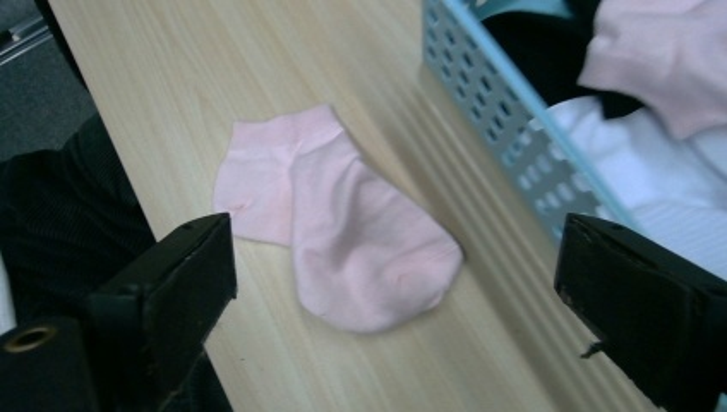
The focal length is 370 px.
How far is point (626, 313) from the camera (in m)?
0.073
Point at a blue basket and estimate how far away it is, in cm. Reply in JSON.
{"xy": [554, 175], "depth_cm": 15.8}
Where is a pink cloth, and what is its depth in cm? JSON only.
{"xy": [304, 198], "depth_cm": 20.3}
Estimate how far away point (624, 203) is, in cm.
19.6
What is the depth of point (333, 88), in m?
0.243
